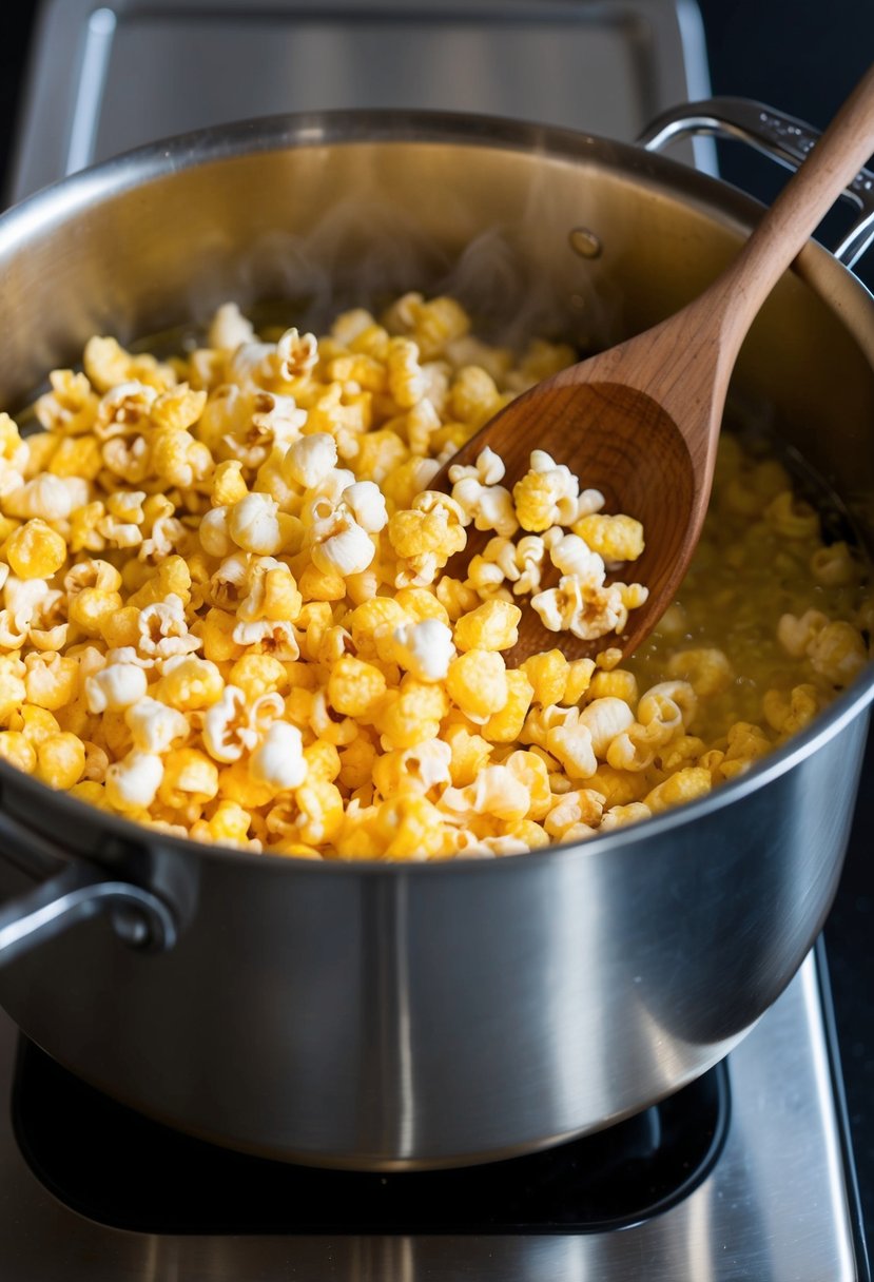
**Question:** Depth reading at the black cooktop glass seen at column 321, row 1199?
**Answer:** The depth is 63 cm.

**Question:** Depth reading at the white popcorn piece seen at column 582, row 607?
**Answer:** Depth: 68 cm.

**Question:** Give me the depth of pixel column 229, row 588.
**Answer:** About 67 cm.

**Question:** Find the depth of pixel column 782, row 1093.
**Answer:** Approximately 67 cm.

**Question:** What is the direct line distance between the white popcorn piece seen at column 582, row 607 and the black cooktop glass seen at column 321, row 1199?
**Answer:** The distance is about 19 cm.

**Question:** From this vantage point, how far off is pixel column 535, row 571?
**Answer:** Roughly 68 cm.

**Question:** Now find how far pixel column 782, row 1093 is from pixel column 535, row 571.
**Answer:** About 18 cm apart.

**Question:** the depth at pixel column 501, row 438?
**Answer:** I'd say 70 cm.

